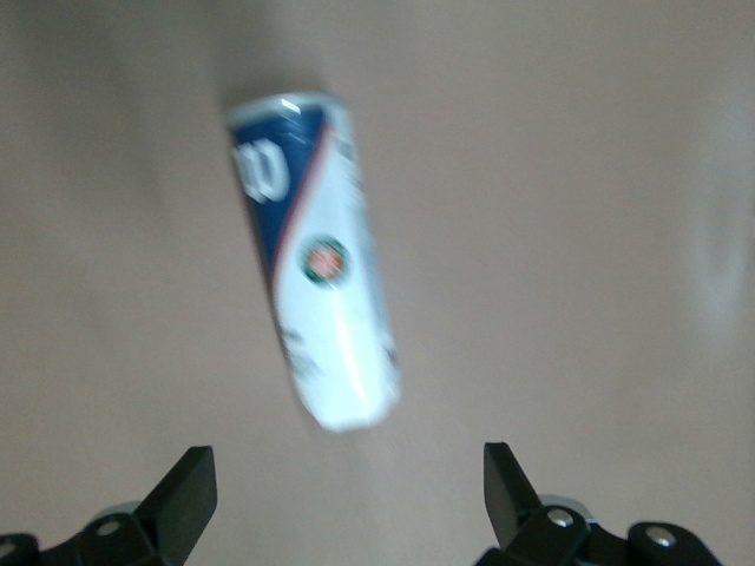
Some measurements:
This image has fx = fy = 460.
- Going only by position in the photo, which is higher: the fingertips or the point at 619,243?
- the point at 619,243
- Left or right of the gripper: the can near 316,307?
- left
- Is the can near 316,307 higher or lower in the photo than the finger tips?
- higher
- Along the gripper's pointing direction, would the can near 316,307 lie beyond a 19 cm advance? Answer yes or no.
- no
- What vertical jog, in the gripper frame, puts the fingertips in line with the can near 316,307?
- 3.0 cm up
